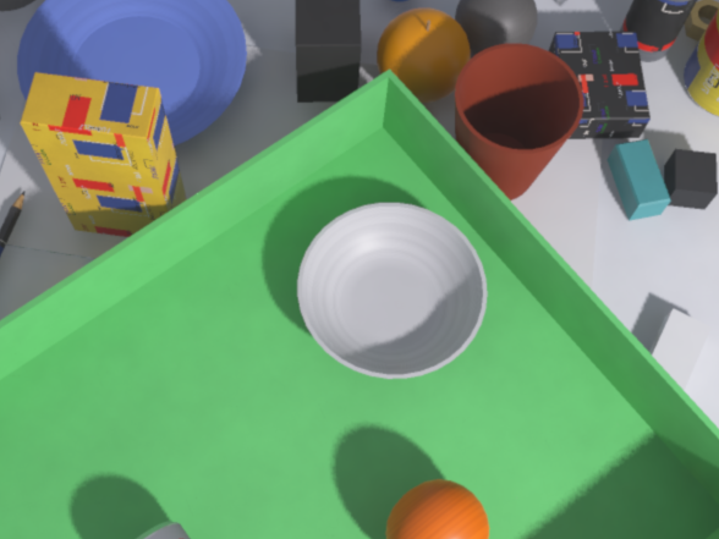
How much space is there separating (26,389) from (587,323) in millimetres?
404

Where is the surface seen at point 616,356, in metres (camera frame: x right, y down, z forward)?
(0.179, 0.061, 0.715)

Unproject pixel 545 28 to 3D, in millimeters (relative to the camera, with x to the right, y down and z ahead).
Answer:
(159, -205, 875)

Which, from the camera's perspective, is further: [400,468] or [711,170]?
[711,170]

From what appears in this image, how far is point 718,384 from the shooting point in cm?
75.8

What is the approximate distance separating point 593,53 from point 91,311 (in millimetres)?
444

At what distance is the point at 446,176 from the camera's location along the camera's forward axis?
77.7 centimetres

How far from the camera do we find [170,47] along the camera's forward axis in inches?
33.27

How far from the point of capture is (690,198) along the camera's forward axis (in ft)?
2.62

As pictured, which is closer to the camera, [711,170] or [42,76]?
[42,76]

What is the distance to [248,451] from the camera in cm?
71.8

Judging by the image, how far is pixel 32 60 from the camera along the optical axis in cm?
81.7

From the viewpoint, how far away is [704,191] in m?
0.79

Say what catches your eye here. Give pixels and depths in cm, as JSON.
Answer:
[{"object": "block", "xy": [679, 345], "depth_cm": 74.8}, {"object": "ball", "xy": [497, 15], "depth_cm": 80.3}]

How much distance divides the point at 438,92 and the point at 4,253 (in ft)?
1.17

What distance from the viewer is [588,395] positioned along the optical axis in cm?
74.5

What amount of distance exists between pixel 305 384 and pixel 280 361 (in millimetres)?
25
